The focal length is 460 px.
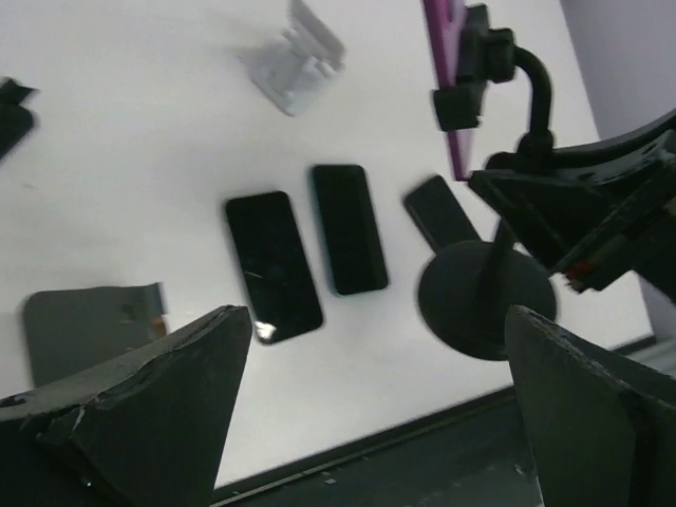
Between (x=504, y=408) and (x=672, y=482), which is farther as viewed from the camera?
(x=504, y=408)

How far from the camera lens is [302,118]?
512 millimetres

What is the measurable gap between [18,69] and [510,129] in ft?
1.896

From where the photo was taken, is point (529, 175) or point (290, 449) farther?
point (290, 449)

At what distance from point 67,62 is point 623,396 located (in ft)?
1.631

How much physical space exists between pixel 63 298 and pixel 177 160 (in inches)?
7.43

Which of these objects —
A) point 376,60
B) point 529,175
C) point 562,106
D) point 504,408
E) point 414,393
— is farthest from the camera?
point 562,106

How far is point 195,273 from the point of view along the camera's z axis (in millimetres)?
430

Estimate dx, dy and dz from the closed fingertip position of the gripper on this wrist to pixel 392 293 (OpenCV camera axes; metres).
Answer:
(0.049, 0.024, 0.359)

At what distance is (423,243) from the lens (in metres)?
0.540

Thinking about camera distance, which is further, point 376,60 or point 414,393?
point 376,60

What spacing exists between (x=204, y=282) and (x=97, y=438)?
367 millimetres

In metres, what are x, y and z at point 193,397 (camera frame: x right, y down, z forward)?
(-0.033, 0.033, 0.109)

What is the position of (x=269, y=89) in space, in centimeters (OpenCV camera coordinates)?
(-7.0, -17.2, 48.9)

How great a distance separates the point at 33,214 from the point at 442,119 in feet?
1.111

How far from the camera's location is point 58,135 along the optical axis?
0.412 metres

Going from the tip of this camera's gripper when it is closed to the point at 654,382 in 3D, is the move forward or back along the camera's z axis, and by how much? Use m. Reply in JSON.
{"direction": "back", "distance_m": 0.071}

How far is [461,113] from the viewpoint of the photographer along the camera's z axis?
0.234 metres

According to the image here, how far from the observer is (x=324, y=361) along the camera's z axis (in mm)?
459

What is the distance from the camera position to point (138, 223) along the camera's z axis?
0.421 meters

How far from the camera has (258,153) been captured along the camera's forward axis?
0.481m

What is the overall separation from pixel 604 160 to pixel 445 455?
369 millimetres

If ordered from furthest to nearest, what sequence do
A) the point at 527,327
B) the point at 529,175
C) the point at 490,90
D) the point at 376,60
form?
1. the point at 490,90
2. the point at 376,60
3. the point at 529,175
4. the point at 527,327

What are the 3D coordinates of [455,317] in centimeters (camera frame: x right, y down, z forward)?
(8.3, 4.5, 31.6)

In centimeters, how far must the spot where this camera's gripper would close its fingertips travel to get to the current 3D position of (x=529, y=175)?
15.6

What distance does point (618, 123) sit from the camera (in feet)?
2.464

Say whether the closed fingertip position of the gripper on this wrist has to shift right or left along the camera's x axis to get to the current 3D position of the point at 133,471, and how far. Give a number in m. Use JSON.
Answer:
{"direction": "left", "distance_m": 0.049}
